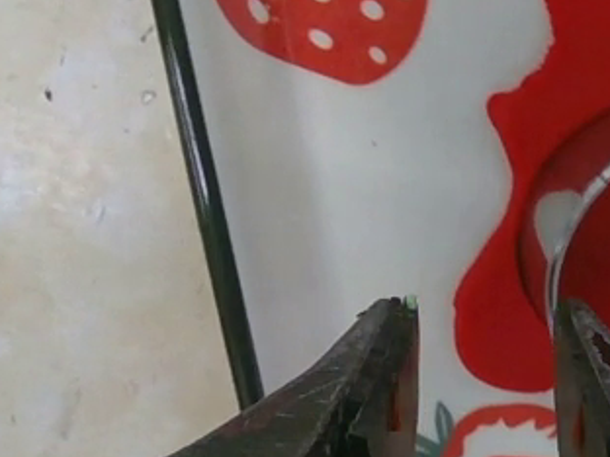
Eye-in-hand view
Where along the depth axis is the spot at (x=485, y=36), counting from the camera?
17.5 cm
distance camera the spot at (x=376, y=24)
17.5 cm
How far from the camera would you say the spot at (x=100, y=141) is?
18.6 cm
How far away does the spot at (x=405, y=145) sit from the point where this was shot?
18.3 cm
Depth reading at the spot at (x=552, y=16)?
17.4 cm
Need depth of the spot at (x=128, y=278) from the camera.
19.5 cm
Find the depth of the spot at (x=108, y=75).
18.1 cm
